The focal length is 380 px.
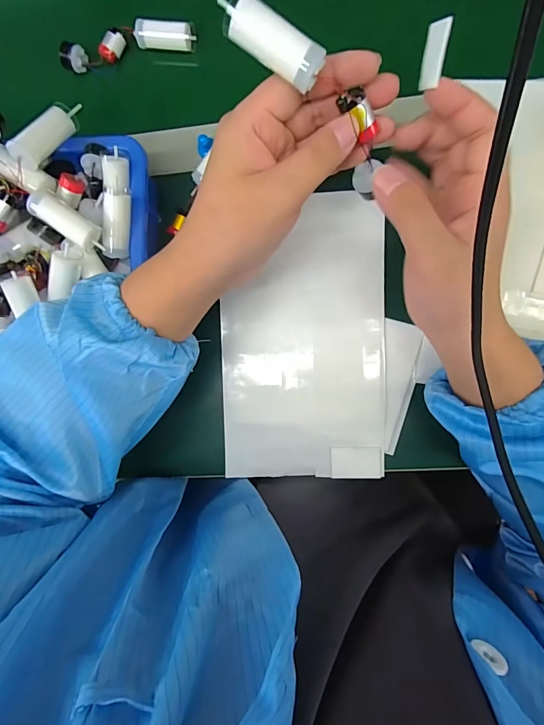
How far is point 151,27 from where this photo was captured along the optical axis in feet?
1.159

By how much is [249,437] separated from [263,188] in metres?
0.229

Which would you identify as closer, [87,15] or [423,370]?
[423,370]

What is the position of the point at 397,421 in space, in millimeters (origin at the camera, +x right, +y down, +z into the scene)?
(116, 54, 355)

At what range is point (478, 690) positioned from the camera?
0.640 feet

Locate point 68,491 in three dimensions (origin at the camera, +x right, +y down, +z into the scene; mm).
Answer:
(-141, 90, 267)

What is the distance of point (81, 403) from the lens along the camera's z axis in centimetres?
24.4

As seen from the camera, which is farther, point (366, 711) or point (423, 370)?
point (423, 370)

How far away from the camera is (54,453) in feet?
0.840

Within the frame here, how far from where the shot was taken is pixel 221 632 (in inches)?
7.79

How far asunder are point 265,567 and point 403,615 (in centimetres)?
8.9

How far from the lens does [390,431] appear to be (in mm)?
355

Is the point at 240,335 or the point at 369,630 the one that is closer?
the point at 369,630

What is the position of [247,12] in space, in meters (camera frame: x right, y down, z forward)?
(-0.012, -0.169, 0.186)

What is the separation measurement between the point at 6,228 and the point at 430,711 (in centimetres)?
39.5

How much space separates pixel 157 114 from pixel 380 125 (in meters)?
0.298

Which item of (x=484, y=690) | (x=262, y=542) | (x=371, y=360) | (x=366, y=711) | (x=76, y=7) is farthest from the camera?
(x=76, y=7)

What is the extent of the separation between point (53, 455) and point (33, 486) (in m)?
0.023

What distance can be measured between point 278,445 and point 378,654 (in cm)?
18.6

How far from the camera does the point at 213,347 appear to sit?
36.4cm

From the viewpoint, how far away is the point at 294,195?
8.62 inches

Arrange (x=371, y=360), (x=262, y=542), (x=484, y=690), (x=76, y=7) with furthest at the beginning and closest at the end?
(x=76, y=7) > (x=371, y=360) > (x=262, y=542) > (x=484, y=690)

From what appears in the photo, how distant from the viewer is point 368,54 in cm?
20.4
